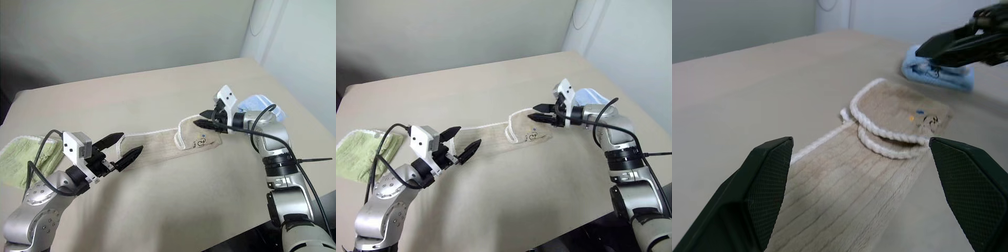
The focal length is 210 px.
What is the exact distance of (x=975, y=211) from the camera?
0.227 feet

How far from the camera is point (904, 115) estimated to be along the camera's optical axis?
0.923 feet

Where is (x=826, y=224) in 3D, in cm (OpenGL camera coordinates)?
(-1.0, -7.6, -15.9)

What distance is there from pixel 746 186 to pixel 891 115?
0.793 ft

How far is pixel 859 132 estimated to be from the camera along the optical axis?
0.249 meters

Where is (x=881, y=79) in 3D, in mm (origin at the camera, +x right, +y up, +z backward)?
(70, 79, -351)

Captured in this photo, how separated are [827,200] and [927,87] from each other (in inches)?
12.48

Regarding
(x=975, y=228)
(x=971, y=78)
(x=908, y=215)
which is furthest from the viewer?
(x=971, y=78)

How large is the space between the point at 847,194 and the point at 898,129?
0.370ft

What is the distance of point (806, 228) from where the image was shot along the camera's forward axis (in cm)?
15.5

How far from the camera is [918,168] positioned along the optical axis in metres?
0.215

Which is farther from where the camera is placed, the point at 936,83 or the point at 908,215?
the point at 936,83

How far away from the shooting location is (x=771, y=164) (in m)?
0.075

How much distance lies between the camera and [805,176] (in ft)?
0.650

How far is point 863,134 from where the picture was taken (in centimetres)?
24.4

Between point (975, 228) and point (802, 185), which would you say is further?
point (802, 185)

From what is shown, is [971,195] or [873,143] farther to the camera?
[873,143]

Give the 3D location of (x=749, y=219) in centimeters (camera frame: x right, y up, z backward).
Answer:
(-2.6, -2.7, -6.0)

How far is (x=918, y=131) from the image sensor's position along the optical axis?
255 millimetres

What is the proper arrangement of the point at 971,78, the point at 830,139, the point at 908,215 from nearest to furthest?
the point at 908,215
the point at 830,139
the point at 971,78

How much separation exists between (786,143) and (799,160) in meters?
0.123

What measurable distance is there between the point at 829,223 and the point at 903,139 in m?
0.124
